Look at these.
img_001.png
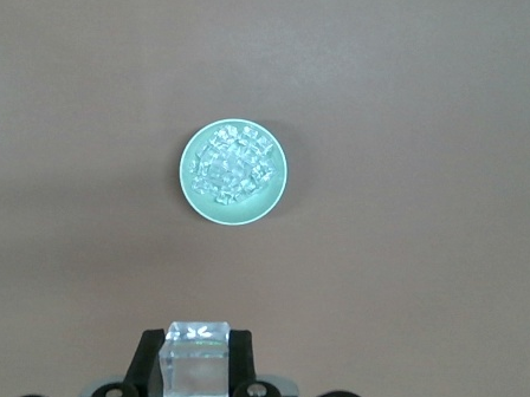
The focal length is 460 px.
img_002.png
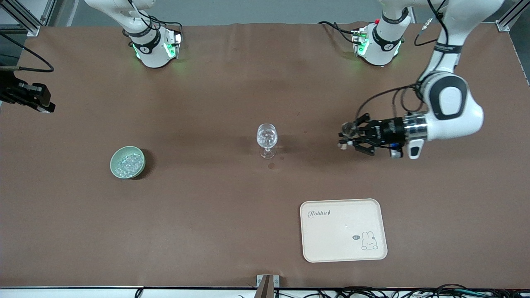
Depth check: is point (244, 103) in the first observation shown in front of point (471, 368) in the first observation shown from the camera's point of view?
yep
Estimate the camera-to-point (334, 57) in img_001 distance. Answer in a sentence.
The z-distance from the camera to point (334, 57) in img_001 is 607 mm.
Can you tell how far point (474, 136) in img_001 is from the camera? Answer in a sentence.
Relative to the camera, point (474, 136) in img_001 sits at a depth of 645 mm.
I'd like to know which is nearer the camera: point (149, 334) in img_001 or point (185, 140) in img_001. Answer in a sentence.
Comparing point (149, 334) in img_001 with point (185, 140) in img_001, the nearer to the camera is point (149, 334) in img_001.
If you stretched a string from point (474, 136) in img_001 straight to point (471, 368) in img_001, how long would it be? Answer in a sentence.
Measured point to point, point (474, 136) in img_001 and point (471, 368) in img_001 are 349 mm apart.
